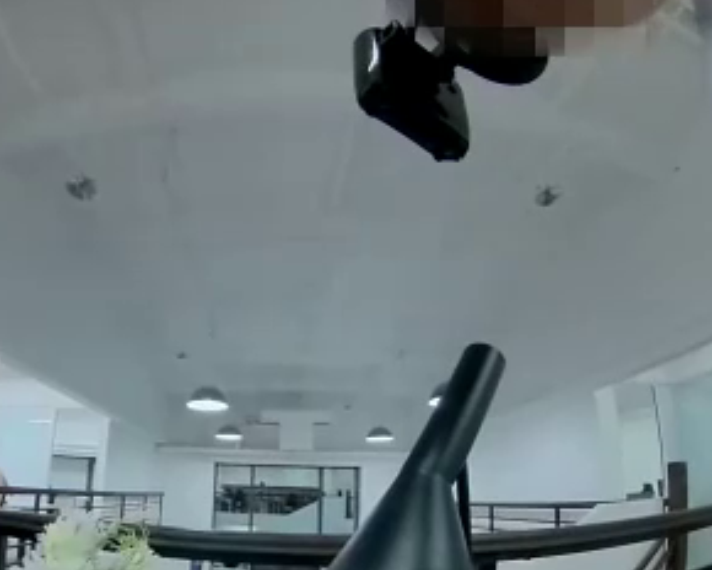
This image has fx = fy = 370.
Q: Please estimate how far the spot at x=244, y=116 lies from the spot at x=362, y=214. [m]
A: 1.41
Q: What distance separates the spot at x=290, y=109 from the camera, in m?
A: 2.69
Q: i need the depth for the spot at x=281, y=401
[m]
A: 6.92
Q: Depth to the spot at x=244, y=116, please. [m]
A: 2.65
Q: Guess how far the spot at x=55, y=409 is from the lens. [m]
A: 4.09
